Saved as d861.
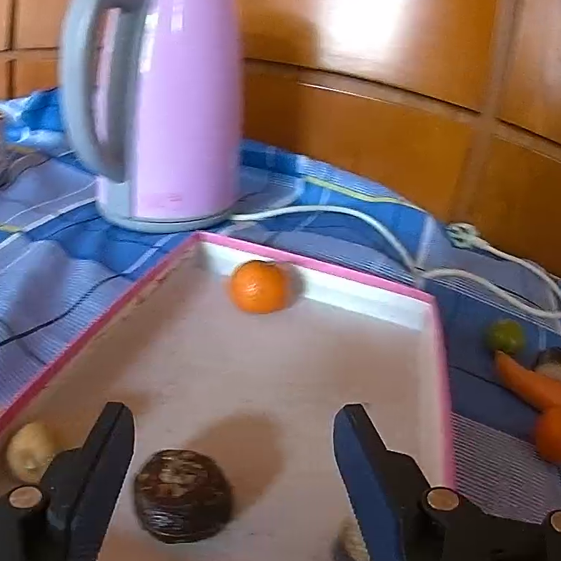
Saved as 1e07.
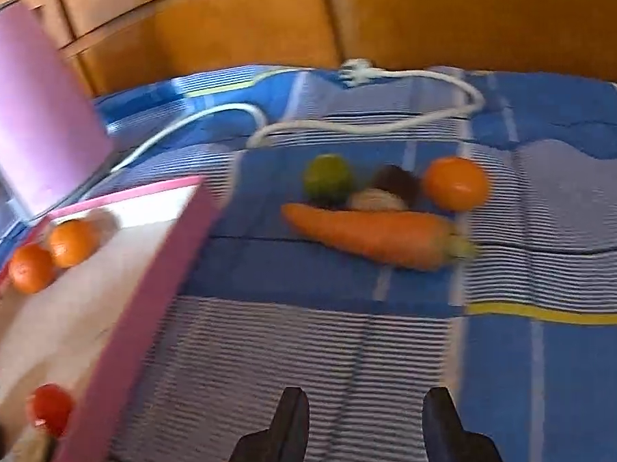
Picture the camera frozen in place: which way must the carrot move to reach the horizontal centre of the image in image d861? Left
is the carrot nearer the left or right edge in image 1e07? Right
